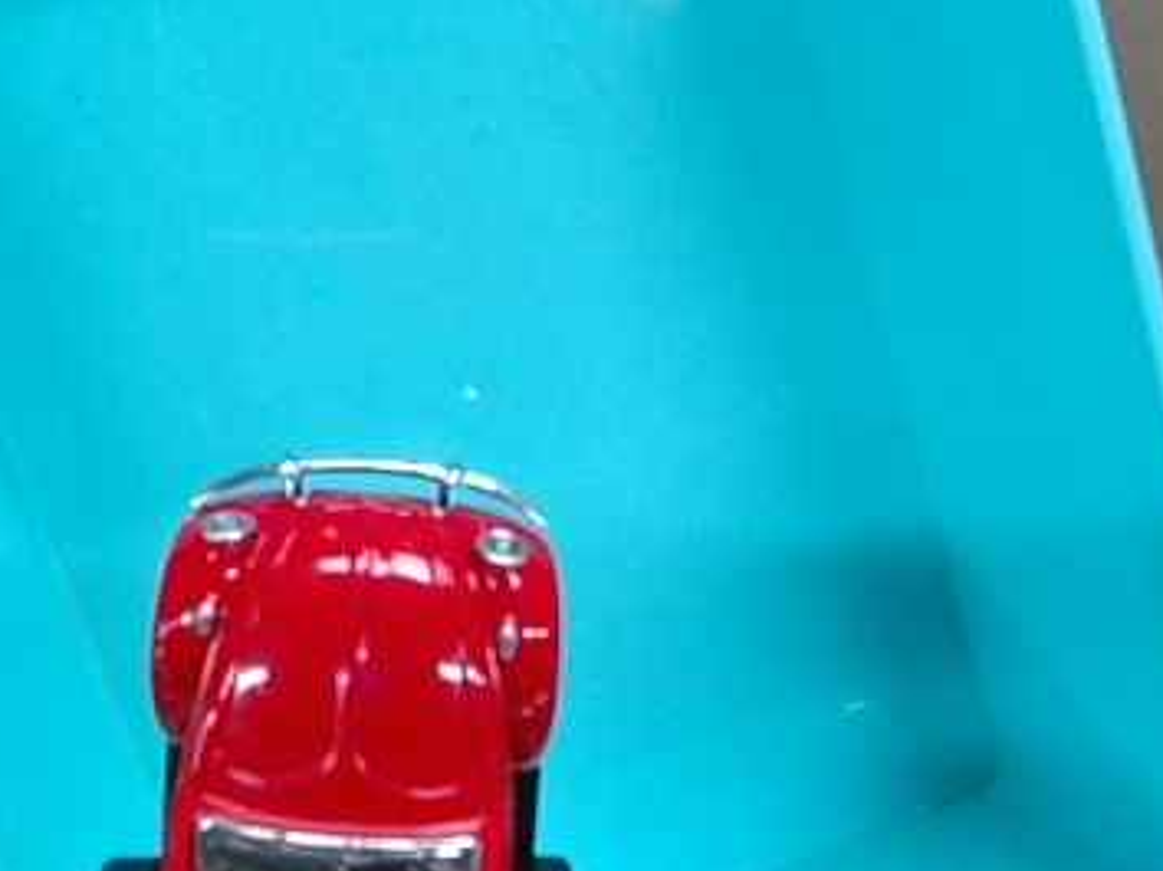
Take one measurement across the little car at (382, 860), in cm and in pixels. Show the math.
Actual size ≈ 3.7 cm
Endpoints: (167, 851), (518, 867)
Size in pixels = √((518 − 167)² + (867 − 851)²) = 351 px
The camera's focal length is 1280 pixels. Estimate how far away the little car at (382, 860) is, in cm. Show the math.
Depth = focal length × actual size ÷ size in pixels = 1280 × 3.7 ÷ 351 = 13.5 cm
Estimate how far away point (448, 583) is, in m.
0.146
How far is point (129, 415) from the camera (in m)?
0.316
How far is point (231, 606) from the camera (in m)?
0.146
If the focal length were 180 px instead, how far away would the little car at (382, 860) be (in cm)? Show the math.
Depth = focal length × actual size ÷ size in pixels = 180 × 3.7 ÷ 351 = 1.9 cm
